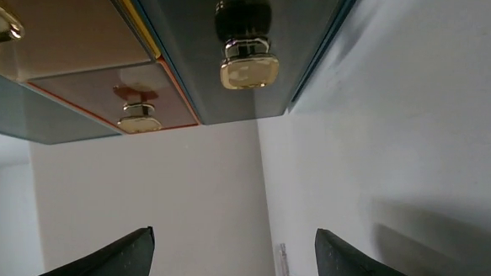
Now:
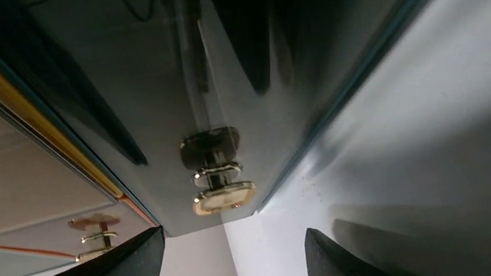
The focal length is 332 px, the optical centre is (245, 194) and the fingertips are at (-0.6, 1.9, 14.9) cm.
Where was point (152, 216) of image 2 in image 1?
[186, 90]
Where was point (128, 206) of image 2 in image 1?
[164, 72]
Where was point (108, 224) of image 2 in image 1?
[147, 96]
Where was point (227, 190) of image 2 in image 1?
[252, 59]
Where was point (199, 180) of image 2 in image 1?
[229, 51]
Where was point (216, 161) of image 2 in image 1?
[246, 34]
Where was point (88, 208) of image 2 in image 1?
[129, 63]
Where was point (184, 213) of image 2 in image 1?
[217, 95]
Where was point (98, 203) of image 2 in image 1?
[138, 59]
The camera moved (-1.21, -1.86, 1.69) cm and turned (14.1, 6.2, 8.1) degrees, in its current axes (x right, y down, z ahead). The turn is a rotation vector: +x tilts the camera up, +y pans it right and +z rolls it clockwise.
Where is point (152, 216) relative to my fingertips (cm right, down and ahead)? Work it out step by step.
Match in image 1: (186, 90)
Lens distortion: small
Without the rotation = (186, 90) rotated by (-14.1, -6.2, -8.1) degrees = (143, 185)
Parallax in y = 185 - 216 = -31 px
Pixels from centre = 185 - 194 = -9 px
Depth = (focal length · move down - pixels from centre · move ahead) / parallax = (332 · (-1.86) - (-9) · 1.69) / (-31) = (-617.52 - (-15.21)) / (-31) = -602.31 / (-31) = 19.4 cm
Right of the camera = (x - centre x) · depth / focal length = (152 - 245) · 19.4 / 332 = -5.4 cm
Down from the camera = (y - centre y) · depth / focal length = (216 - 194) · 19.4 / 332 = 1.3 cm
Offset = (right, down, depth) - fingertips = (-5.4, 1.3, 19.4) - (-0.6, 1.9, 14.9) = (-4.8, -0.6, 4.5) cm
Would the fingertips close on that exact spot? no
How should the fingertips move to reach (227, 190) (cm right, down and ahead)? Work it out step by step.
Match in image 1: (252, 59)
Lens distortion: small
Without the rotation = (252, 59) rotated by (-14.1, -6.2, -8.1) degrees = (204, 149)
Parallax in y = 149 - 190 = -41 px
Pixels from centre = 149 - 194 = -45 px
Depth = (focal length · move down - pixels from centre · move ahead) / parallax = (332 · (-1.86) - (-45) · 1.69) / (-41) = (-617.52 - (-76.05)) / (-41) = -541.47 / (-41) = 13.2 cm
Right of the camera = (x - centre x) · depth / focal length = (227 - 245) · 13.2 / 332 = -0.7 cm
Down from the camera = (y - centre y) · depth / focal length = (190 - 194) · 13.2 / 332 = -0.2 cm
Offset = (right, down, depth) - fingertips = (-0.7, -0.2, 13.2) - (-0.6, 1.9, 14.9) = (-0.1, -2.1, -1.7) cm
Would the fingertips close on that exact spot? no
